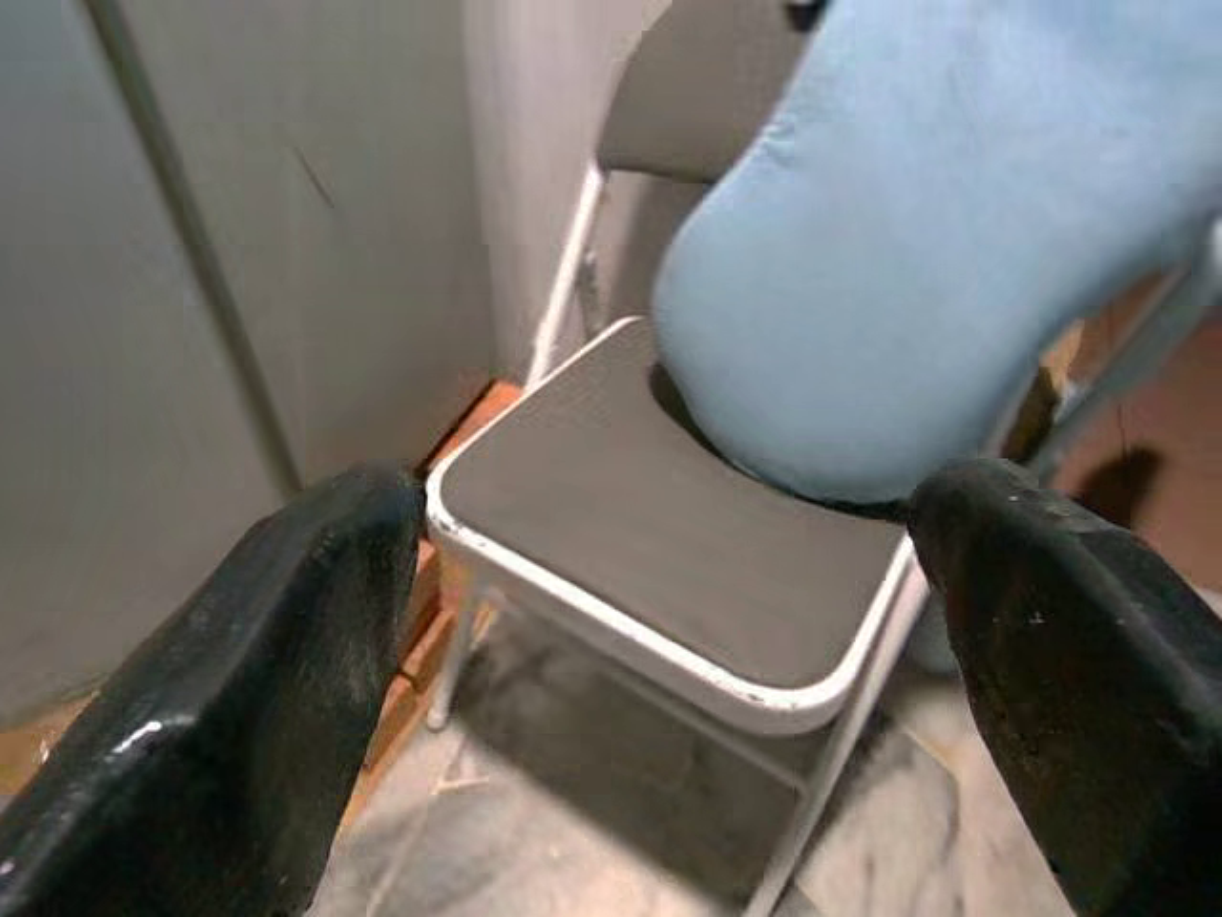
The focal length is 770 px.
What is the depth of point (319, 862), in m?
0.076
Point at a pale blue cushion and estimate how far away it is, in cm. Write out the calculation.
Pixel: (969, 167)
Endpoints: (804, 56), (1063, 326)
Size in the image = √((1063 - 804)² + (326 - 56)²) = 374 px
Physical size ≈ 28.3 cm
Depth = focal length × physical size / size in the image = 770 × 28.3 / 374 = 58.3 cm
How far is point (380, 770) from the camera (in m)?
0.901
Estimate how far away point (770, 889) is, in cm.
75.7
